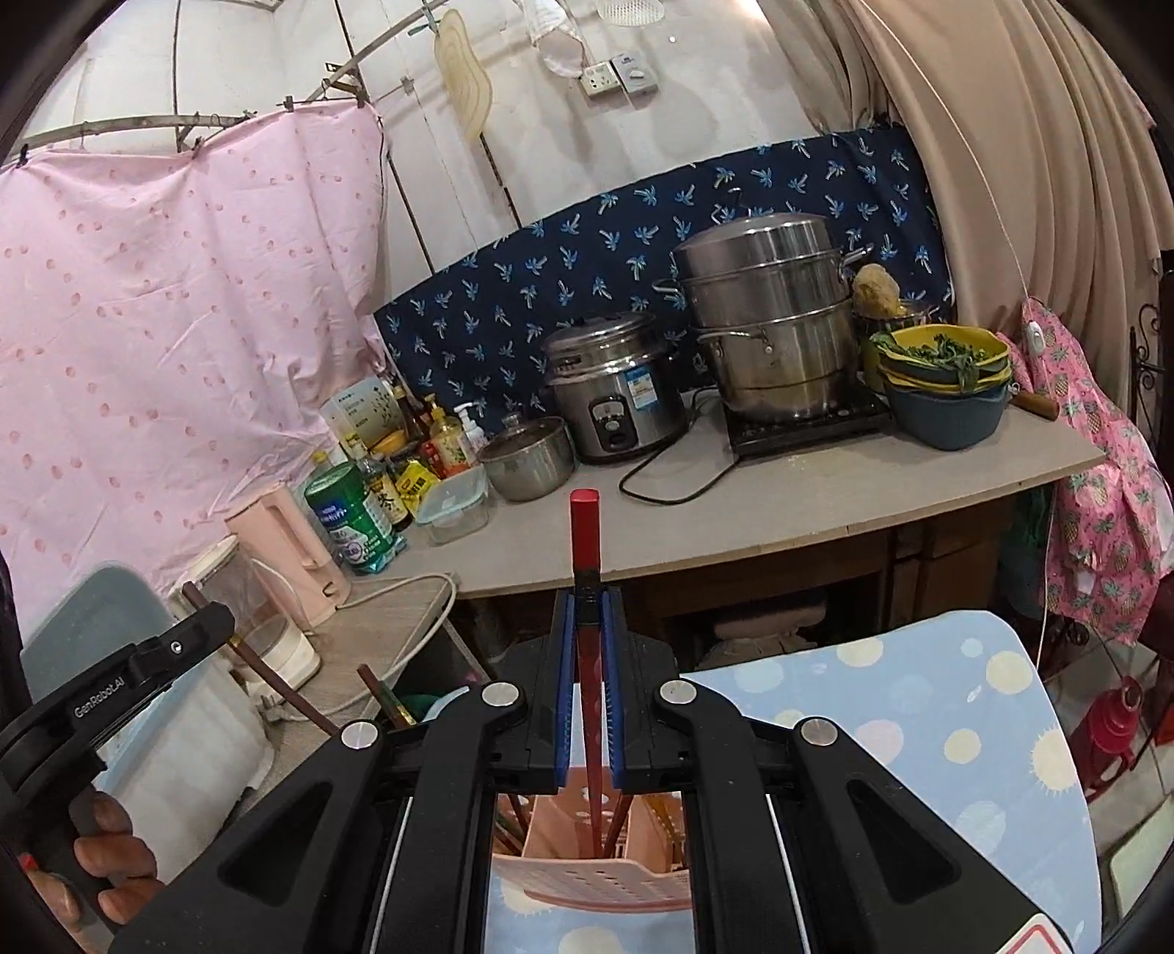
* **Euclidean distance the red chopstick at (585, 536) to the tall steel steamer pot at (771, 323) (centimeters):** 61.4
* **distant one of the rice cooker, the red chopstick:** rice cooker
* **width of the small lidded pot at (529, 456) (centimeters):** 17.5
